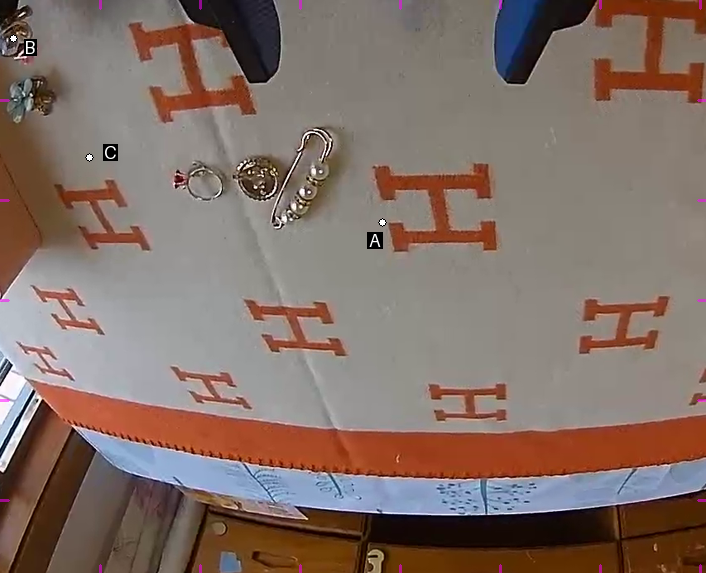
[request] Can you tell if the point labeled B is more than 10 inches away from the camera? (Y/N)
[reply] N
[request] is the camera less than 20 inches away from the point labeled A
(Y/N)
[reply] Y
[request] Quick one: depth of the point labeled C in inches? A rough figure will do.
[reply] ~9 inches
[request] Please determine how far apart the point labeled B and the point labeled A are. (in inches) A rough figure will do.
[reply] ~7 inches
